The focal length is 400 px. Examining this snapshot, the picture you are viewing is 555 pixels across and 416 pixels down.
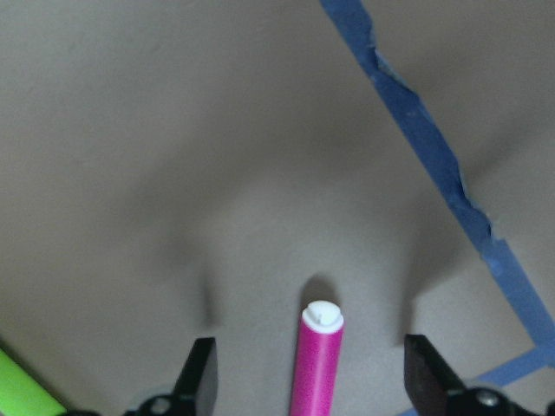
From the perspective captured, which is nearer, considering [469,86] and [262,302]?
[469,86]

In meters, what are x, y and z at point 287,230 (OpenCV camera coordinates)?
(0.002, 0.009, 0.143)

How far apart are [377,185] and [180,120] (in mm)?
70

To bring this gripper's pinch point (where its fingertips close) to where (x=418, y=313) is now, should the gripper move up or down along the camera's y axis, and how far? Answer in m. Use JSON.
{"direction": "up", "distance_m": 0.020}

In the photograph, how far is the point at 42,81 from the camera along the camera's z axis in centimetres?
13.3

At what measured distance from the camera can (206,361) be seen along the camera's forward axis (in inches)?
5.18

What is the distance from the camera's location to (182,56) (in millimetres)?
128

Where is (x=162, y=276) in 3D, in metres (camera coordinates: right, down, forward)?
(-0.046, 0.027, 0.152)

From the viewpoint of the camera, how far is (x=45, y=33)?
0.128 metres

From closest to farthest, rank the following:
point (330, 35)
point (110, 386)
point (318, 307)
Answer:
1. point (330, 35)
2. point (318, 307)
3. point (110, 386)

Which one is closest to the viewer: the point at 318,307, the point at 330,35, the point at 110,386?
the point at 330,35

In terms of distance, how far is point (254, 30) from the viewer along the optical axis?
0.406 ft

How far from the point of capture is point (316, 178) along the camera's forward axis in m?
0.137

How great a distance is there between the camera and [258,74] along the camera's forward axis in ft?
0.419

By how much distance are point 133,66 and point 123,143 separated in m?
0.026

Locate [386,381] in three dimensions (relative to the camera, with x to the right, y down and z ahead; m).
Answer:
(0.041, 0.070, 0.160)

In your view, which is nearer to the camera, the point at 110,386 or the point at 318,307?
the point at 318,307

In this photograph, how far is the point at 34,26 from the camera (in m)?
0.128

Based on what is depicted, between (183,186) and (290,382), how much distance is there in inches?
3.55

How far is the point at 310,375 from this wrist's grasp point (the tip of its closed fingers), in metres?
0.011

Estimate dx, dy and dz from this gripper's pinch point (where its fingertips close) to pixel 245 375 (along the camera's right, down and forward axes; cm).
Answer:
(-2.6, 0.9, 0.4)

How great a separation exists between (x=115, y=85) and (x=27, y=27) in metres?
0.033

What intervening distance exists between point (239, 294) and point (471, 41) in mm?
115

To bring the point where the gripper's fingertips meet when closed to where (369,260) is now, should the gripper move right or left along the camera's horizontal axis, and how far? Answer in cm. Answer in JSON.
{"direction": "right", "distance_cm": 2.1}

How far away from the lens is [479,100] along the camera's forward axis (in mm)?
125

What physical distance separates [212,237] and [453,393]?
0.298 feet

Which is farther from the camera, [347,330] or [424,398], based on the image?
[347,330]
